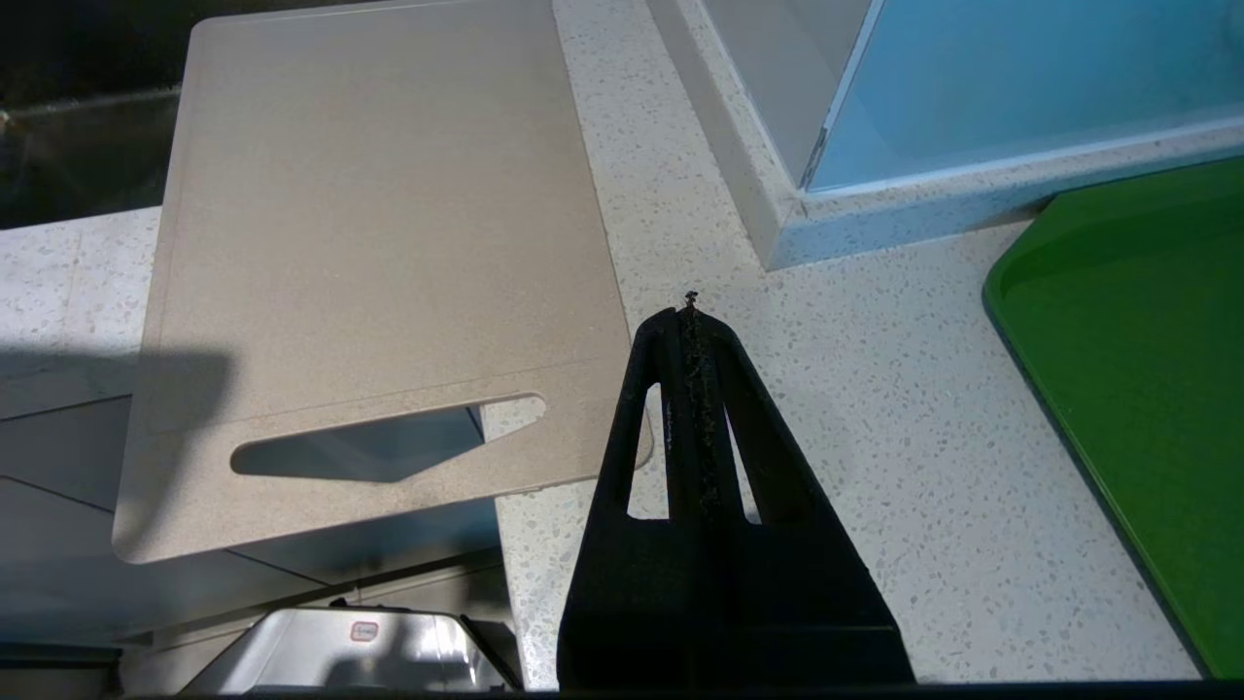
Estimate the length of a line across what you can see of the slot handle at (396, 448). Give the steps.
True size ≈ 11.5 cm
Endpoints: (240, 475), (484, 433)
Apparent size = sqrt((484 - 240)^2 + (475 - 433)^2) = 248 px
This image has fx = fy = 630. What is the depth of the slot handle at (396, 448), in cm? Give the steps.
Depth = focal length * true size / apparent size = 630 * 11.5 / 248 = 29.2 cm
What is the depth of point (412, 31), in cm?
41.4
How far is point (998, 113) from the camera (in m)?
0.311
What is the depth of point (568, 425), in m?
0.297
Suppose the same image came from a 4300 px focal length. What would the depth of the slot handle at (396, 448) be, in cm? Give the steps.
Depth = focal length * true size / apparent size = 4300 * 11.5 / 248 = 199.4 cm
